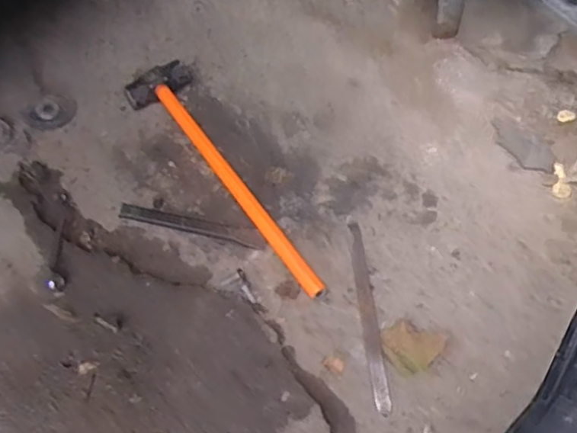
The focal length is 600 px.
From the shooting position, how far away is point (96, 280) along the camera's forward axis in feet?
2.53

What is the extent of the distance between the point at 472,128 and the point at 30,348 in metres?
0.69

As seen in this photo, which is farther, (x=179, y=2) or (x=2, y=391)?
(x=179, y=2)

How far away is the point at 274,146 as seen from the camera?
880 millimetres

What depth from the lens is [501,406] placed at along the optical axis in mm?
714

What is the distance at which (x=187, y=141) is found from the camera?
844 millimetres

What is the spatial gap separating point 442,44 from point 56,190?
620 millimetres

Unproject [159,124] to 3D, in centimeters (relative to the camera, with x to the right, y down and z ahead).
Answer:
(-18.1, -12.9, 84.7)

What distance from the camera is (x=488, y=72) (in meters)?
0.93

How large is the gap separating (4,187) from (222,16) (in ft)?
1.42

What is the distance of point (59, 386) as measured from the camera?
74.5cm

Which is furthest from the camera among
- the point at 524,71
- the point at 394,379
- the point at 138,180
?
the point at 524,71

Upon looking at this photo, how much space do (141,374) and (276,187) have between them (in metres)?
0.31

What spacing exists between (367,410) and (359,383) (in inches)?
1.33

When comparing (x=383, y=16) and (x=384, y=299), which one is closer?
(x=384, y=299)

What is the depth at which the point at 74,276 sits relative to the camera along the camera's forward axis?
0.77 metres

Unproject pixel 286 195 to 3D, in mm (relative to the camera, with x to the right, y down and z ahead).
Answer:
(-3, -30, 853)

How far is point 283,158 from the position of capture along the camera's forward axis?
87.3cm

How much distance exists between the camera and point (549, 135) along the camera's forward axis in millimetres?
874

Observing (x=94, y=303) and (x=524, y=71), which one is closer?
(x=94, y=303)

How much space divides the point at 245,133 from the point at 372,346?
1.154 feet

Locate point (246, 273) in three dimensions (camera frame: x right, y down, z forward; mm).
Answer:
(-56, 76, 808)

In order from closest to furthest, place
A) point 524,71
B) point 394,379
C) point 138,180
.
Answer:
1. point 394,379
2. point 138,180
3. point 524,71
